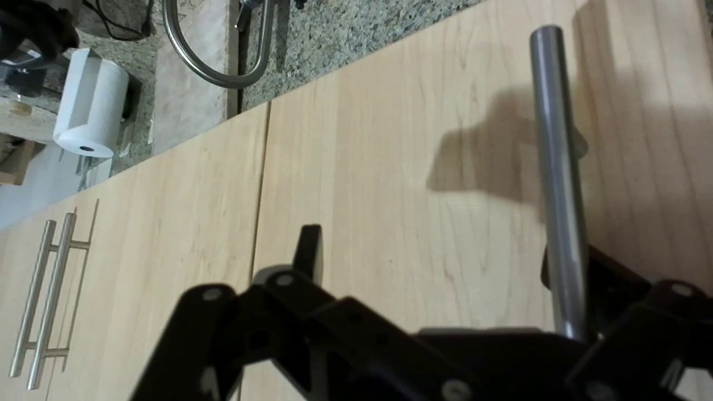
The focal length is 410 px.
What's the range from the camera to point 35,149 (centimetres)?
222.7 cm
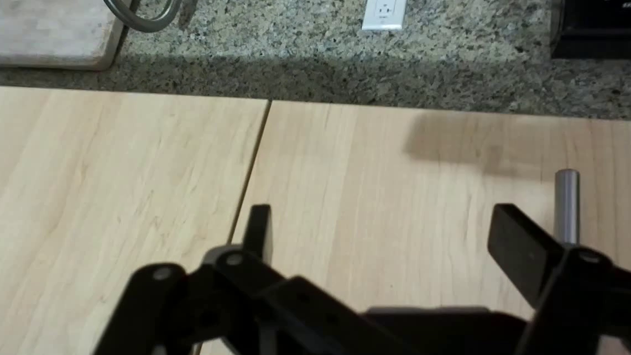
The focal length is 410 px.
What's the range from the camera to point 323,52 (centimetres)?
73.9 cm
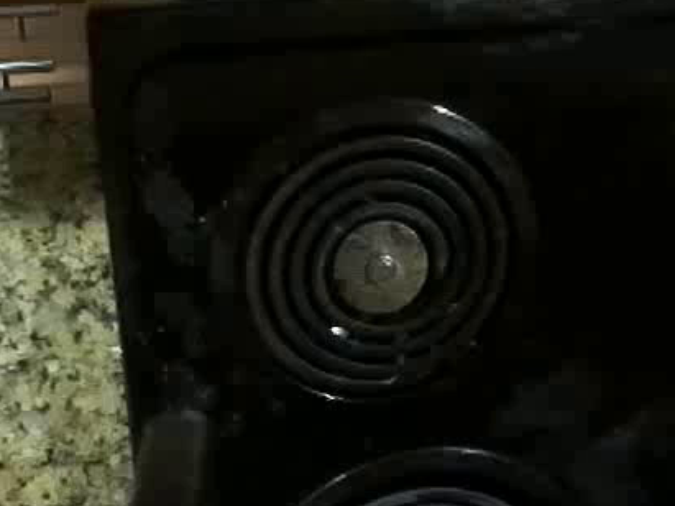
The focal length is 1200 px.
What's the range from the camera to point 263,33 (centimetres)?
62.4 cm
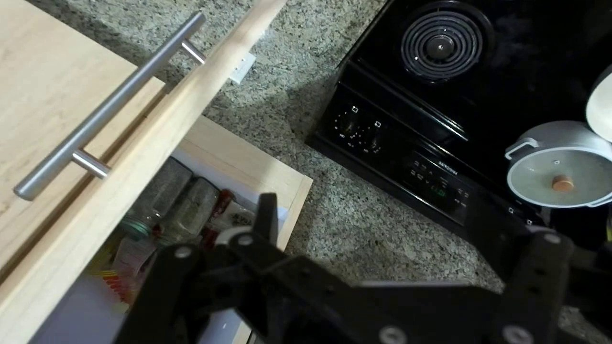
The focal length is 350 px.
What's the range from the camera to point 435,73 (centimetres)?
96.1 cm
